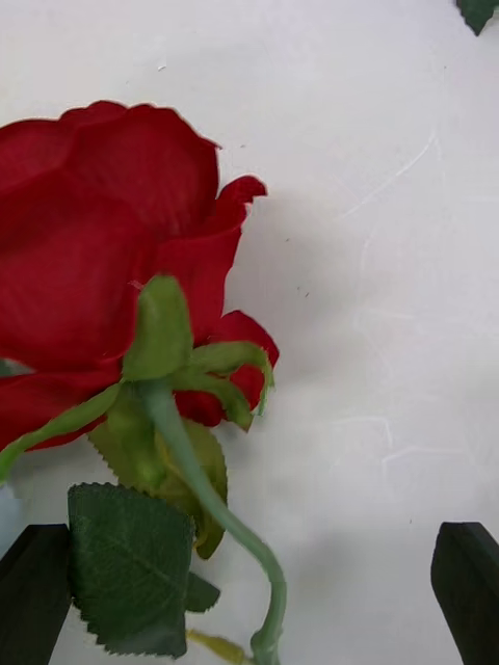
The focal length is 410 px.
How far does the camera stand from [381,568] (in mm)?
145

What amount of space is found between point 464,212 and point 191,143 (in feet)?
0.33

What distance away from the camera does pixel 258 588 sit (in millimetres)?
148

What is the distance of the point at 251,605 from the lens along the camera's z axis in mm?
148

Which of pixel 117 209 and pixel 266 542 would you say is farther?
pixel 266 542

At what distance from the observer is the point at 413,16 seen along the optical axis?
0.14 m

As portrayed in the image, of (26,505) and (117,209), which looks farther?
(26,505)

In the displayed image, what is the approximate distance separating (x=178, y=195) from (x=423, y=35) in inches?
4.49

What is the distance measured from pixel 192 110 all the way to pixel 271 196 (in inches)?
1.63

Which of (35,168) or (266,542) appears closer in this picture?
(35,168)

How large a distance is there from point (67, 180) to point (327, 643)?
0.563 feet

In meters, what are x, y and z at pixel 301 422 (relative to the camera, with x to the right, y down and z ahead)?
(0.020, 0.031, 0.145)

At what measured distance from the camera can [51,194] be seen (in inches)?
3.10

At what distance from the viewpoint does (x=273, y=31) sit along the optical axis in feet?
0.46

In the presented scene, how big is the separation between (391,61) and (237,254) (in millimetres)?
84

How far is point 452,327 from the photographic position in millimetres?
141

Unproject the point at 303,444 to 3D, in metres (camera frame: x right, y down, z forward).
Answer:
(0.021, 0.039, 0.145)

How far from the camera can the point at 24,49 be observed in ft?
0.48

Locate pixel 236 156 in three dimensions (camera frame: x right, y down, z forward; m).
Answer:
(-0.003, -0.062, 0.143)

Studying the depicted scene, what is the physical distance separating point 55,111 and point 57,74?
0.01 m

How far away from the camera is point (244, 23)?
0.461 ft
